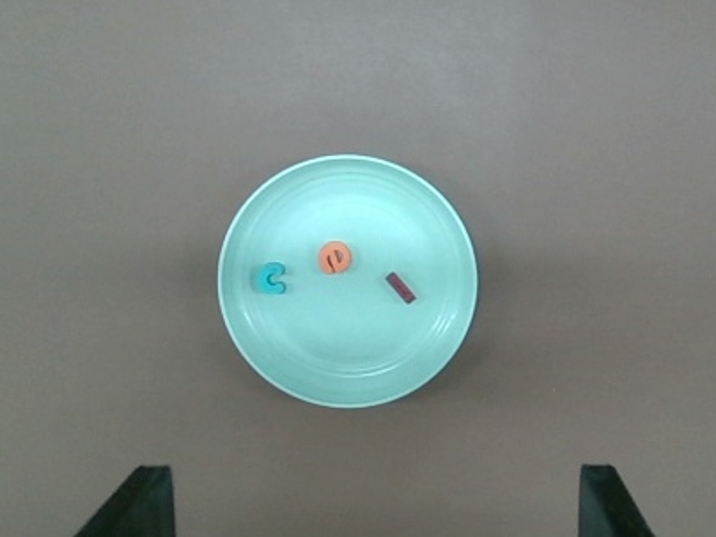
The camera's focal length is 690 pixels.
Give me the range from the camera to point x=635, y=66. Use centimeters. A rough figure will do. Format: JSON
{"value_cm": 51}
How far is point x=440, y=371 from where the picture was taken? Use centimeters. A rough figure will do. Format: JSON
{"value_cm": 54}
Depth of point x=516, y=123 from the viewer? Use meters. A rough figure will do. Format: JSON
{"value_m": 0.53}
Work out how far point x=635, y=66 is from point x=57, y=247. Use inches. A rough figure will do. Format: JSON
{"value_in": 19}
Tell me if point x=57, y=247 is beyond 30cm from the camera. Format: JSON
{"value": true}
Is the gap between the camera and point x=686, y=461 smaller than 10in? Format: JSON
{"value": false}
